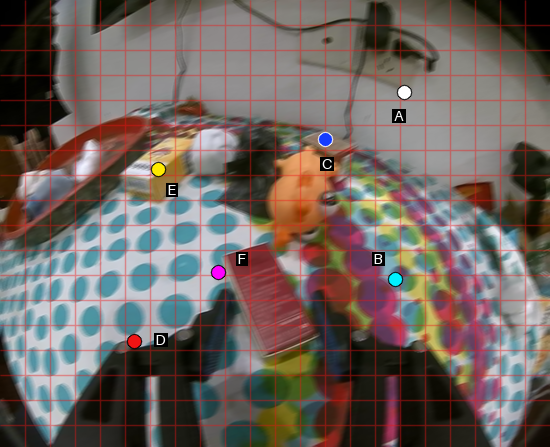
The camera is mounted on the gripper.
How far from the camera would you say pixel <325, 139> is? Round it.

19cm

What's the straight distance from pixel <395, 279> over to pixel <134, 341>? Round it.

19cm

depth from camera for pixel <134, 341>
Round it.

10cm

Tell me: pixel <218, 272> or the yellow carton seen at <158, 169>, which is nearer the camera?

Pixel <218, 272>

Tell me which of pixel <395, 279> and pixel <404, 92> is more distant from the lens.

Pixel <404, 92>

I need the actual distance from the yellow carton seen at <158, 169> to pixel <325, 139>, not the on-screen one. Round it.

17cm

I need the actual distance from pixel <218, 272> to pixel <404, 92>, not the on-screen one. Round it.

32cm

